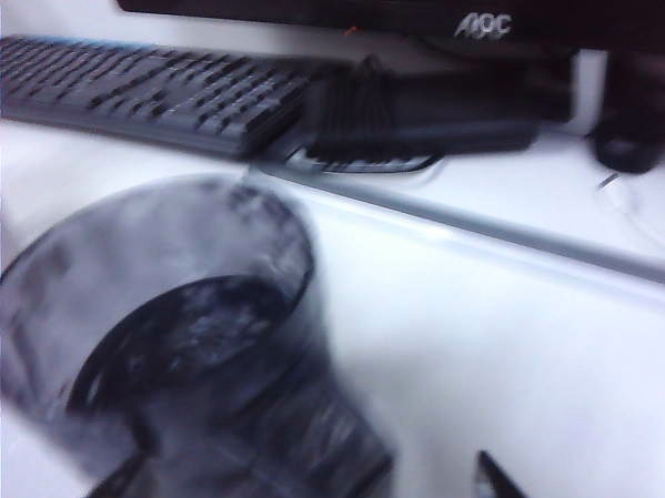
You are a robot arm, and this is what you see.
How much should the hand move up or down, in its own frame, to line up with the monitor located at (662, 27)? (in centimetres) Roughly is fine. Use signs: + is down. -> -6
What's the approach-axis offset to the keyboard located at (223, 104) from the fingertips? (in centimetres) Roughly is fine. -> 29
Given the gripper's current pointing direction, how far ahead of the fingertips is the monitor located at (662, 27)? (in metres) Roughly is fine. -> 0.16
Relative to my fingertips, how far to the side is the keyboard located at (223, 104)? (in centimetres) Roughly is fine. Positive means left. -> 9
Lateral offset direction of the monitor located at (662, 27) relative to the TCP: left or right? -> right
